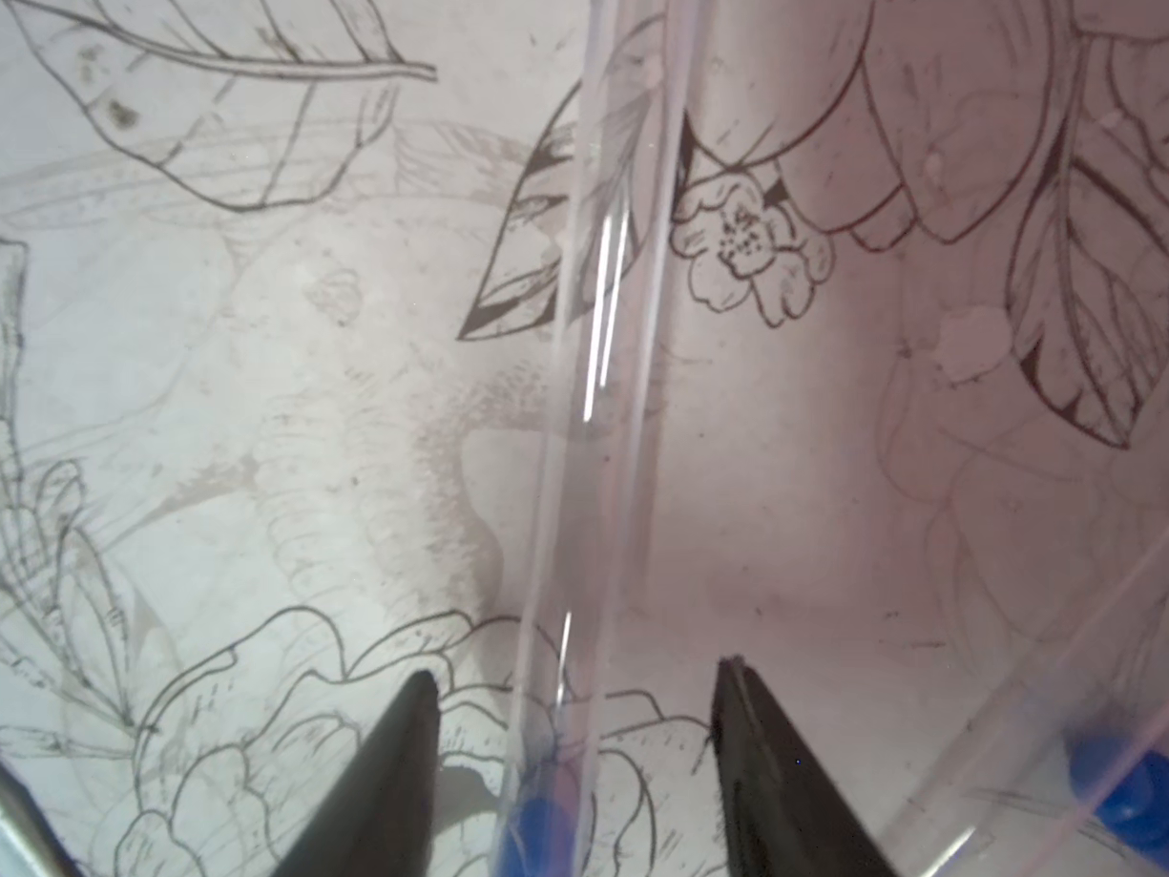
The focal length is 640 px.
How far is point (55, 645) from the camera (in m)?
0.111
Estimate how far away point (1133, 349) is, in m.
0.100
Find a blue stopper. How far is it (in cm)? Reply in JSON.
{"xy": [542, 834], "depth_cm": 11.0}
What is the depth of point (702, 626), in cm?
10.9
